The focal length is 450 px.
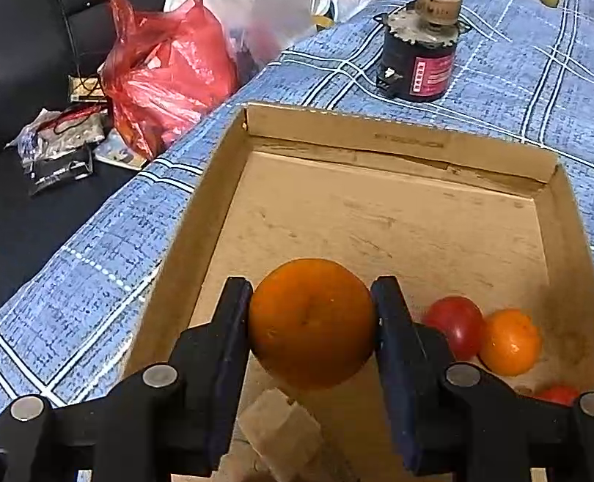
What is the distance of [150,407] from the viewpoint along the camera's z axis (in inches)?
2.91

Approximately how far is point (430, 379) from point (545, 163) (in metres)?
0.221

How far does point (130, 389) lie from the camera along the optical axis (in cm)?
7.8

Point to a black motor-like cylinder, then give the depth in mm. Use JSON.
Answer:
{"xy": [419, 53], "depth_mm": 294}

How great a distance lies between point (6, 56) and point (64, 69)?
133 millimetres

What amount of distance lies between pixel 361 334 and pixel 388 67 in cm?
27.0

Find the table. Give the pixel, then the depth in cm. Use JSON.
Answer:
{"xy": [589, 104], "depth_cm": 33.1}

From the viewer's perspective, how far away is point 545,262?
242mm

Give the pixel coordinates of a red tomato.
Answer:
(454,325)

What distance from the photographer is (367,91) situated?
1.094 feet

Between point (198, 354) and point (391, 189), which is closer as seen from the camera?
point (198, 354)

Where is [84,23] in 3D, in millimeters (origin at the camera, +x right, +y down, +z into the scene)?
(-448, -435, 784)

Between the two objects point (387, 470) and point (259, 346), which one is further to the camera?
point (387, 470)

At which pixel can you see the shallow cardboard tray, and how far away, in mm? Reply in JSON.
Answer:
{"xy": [391, 151], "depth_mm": 264}

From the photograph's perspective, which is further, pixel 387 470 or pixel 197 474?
pixel 387 470

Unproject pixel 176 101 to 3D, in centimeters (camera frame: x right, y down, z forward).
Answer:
(-18.0, -20.2, 62.9)

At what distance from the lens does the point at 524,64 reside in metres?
0.359

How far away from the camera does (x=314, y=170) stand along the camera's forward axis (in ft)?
0.909

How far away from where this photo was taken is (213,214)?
9.37 inches

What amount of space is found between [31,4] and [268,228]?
83.2 centimetres

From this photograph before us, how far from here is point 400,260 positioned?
0.790ft
